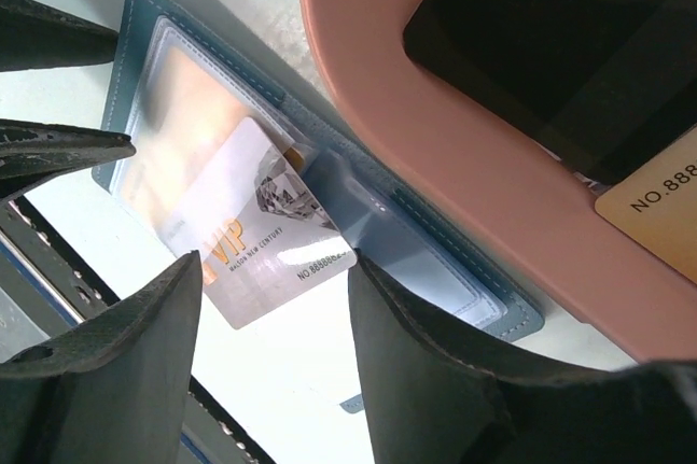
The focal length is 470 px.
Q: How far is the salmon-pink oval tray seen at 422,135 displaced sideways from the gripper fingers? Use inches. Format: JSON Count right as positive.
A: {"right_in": 1.2}
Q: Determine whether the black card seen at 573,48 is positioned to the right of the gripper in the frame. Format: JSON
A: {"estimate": true}
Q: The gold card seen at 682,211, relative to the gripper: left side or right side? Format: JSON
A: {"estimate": "right"}
